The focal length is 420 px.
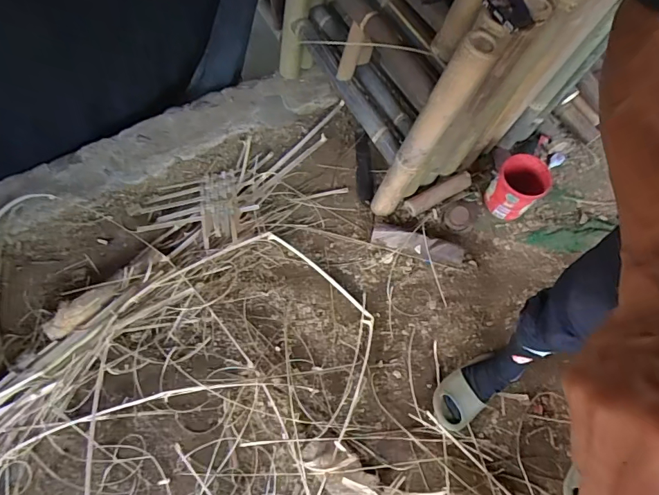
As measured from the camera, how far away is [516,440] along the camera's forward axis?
1090 mm

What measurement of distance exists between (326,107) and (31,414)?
125.3 centimetres

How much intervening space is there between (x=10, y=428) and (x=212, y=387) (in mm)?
528

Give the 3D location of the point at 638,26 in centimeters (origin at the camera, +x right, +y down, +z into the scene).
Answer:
(20.0, -14.3, 27.3)

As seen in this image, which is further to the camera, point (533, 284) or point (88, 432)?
point (533, 284)

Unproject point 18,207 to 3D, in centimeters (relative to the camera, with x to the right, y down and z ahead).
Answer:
(-94.3, -12.1, 128.2)

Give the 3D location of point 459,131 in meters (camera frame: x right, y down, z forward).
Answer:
(0.341, -0.303, 1.107)

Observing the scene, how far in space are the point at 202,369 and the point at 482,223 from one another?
920mm

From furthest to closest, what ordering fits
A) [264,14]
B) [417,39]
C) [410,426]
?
[264,14] → [410,426] → [417,39]

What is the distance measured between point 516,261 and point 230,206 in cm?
87.9

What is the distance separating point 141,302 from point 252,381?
378 millimetres

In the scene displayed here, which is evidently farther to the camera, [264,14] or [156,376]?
[264,14]

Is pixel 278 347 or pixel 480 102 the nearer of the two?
pixel 480 102

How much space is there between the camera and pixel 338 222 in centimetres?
131.8

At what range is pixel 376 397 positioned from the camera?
3.688 ft

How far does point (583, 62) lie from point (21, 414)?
175.2 centimetres

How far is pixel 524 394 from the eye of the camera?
3.724 ft

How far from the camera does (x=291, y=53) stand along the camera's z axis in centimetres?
138.4

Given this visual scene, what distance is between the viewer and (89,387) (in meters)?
1.123

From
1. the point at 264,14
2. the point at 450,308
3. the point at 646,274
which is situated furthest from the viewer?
the point at 264,14

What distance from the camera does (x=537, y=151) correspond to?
139.1 centimetres

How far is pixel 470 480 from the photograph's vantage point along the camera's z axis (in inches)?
40.71

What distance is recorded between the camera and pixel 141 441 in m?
1.098
